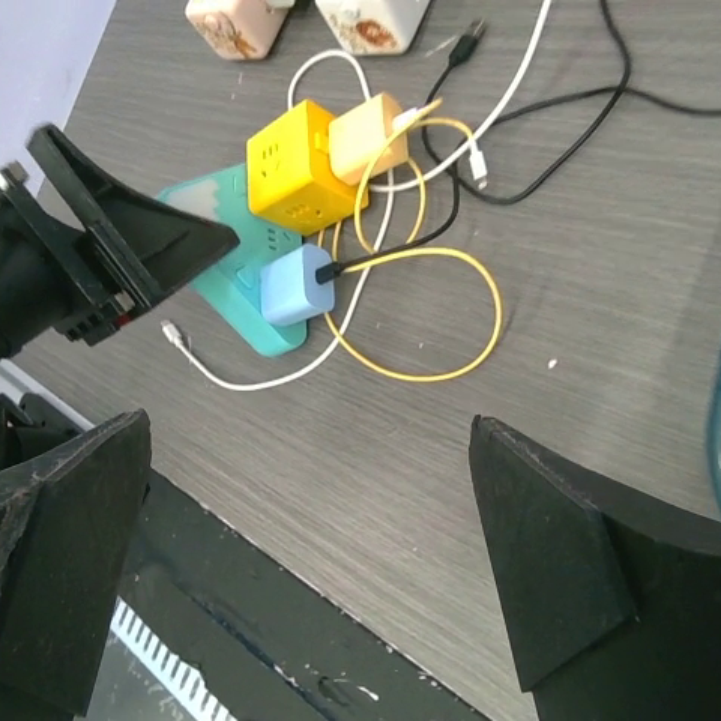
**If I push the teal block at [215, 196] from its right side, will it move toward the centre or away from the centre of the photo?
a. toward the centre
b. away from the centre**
b. away from the centre

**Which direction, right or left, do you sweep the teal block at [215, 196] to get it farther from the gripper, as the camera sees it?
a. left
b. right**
a. left

